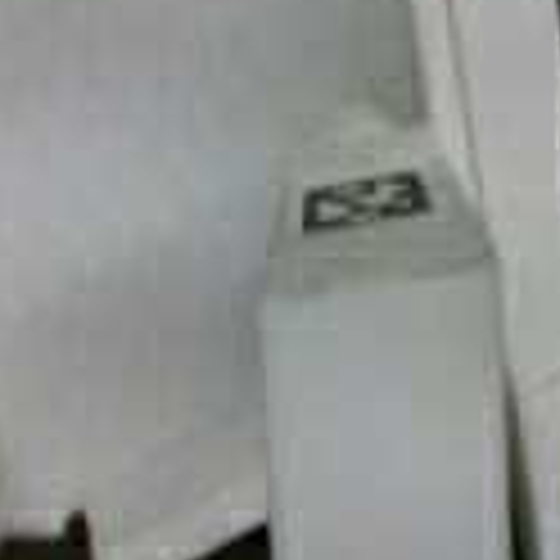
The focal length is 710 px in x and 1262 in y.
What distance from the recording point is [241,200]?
0.176m

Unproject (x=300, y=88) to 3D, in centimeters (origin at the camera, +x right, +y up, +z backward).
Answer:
(0.5, 2.6, -17.1)

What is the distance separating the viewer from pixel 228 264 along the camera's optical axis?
17.9 cm

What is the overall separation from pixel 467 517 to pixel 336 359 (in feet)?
0.065

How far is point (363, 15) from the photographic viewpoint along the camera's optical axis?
167 millimetres

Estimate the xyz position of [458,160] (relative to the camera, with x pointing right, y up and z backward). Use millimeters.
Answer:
(37, 14, -145)

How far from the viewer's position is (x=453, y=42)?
0.465ft

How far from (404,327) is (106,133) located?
10.9 cm

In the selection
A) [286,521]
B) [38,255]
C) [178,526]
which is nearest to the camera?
[286,521]

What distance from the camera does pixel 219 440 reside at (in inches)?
7.07

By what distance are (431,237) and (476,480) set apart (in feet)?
0.063

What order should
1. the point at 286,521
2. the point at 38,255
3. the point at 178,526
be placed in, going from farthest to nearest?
the point at 38,255, the point at 178,526, the point at 286,521

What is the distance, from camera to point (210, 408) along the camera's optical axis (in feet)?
0.605

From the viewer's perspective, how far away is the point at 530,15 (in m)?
0.140

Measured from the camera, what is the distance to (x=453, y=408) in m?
0.086

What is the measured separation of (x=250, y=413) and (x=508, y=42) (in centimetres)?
8.3

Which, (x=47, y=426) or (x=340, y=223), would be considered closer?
(x=340, y=223)

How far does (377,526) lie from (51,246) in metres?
0.116

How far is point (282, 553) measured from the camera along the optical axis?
0.091 meters

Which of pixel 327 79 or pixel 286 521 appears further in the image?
pixel 327 79

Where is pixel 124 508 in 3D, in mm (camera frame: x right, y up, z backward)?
(-37, -31, -178)

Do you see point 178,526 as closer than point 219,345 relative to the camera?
Yes

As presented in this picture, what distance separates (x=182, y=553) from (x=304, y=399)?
0.269 ft
